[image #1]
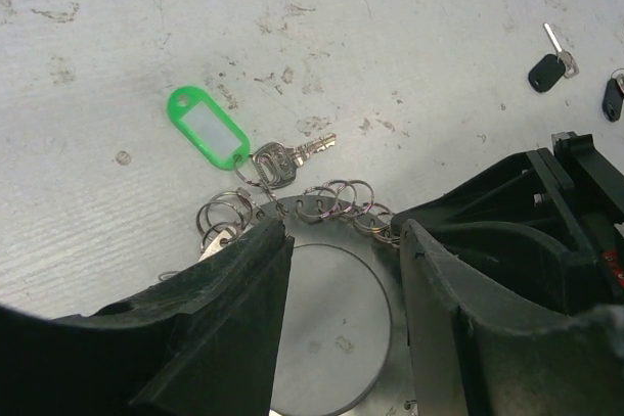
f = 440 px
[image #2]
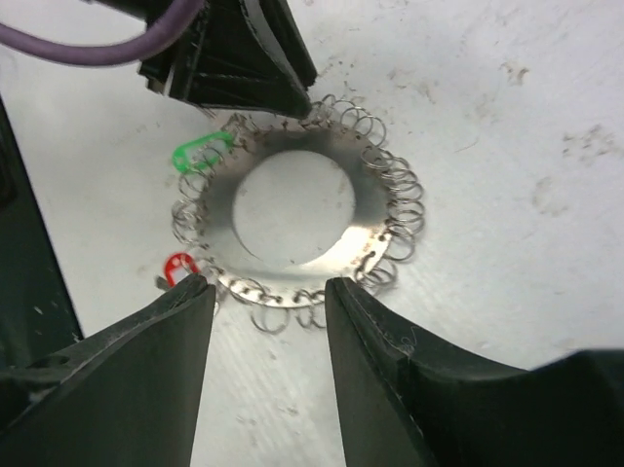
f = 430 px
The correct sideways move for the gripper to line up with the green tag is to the left.
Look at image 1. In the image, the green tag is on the left.
